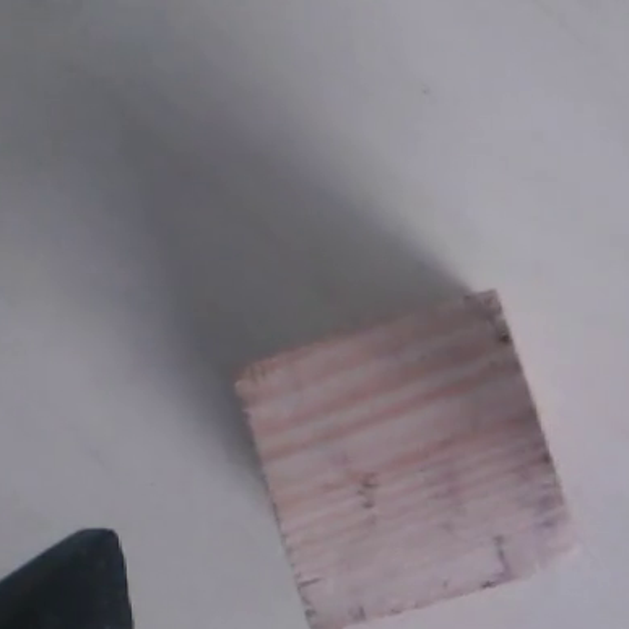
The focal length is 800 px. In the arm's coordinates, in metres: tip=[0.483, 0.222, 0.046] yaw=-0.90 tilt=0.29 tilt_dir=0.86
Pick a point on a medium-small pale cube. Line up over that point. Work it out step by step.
Medium-small pale cube: at (407, 464)
Where the gripper would land: (438, 543)
Gap right in the picture ≈ -0.006 m
Gap up in the picture ≈ 0.014 m
Picture right, in the arm's axes = (cos(yaw), sin(yaw)) = (cos(-0.90), sin(-0.90)) = (0.622, -0.783)
Picture up, in the arm's axes = (-sin(yaw), cos(yaw)) = (0.783, 0.622)
Move = gap right × picture right + gap up × picture up = -0.006 × (0.622, -0.783) + 0.014 × (0.783, 0.622) = (0.007, 0.013) m
Target = tip + move = (0.483, 0.222) + (0.007, 0.013) = (0.490, 0.235) m
Length of the move = √(0.007² + 0.013²) = 0.015 m
Lined up to begin with (within 0.02 m)? 0.015 < 0.02, so yes
